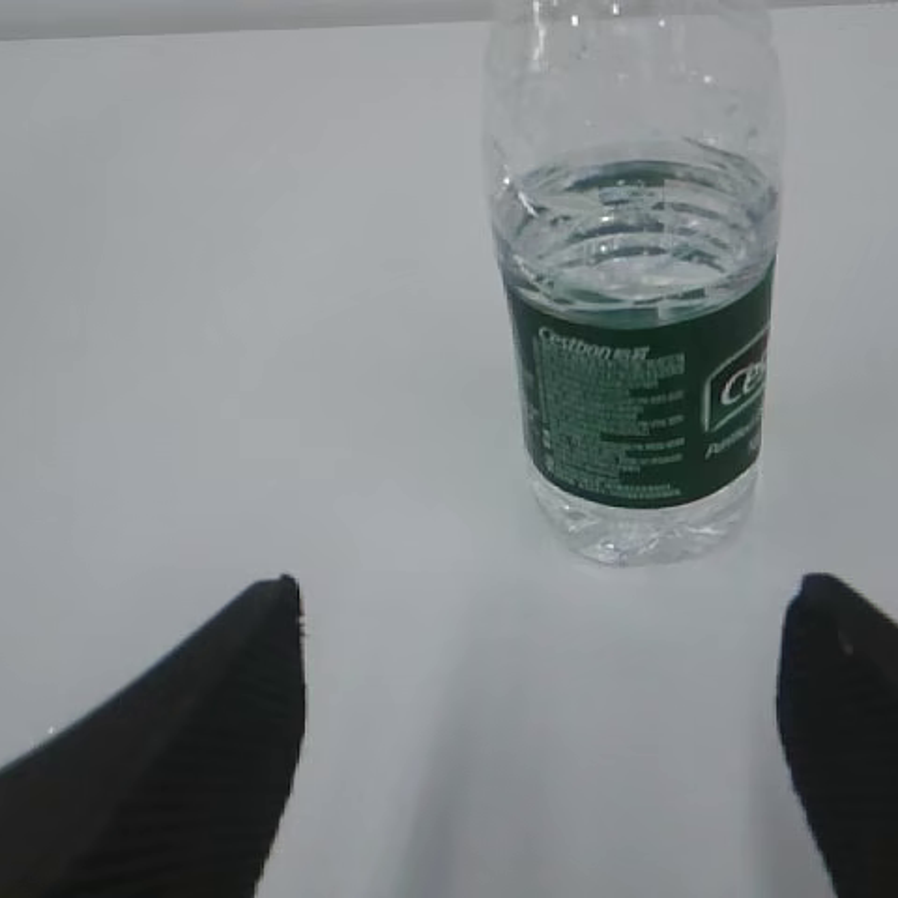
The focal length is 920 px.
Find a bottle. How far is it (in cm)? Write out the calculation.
Position in the image: (642, 318)
Opposite edges: (504, 281), (771, 281)
Apparent size = 771 - 504 = 267 px
Actual size ≈ 5.4 cm
Distance from the camera = focal length · actual size / apparent size = 920 · 5.4 / 267 = 18.6 cm
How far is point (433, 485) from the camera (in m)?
0.260
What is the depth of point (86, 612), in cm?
24.0
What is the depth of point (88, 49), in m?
0.514
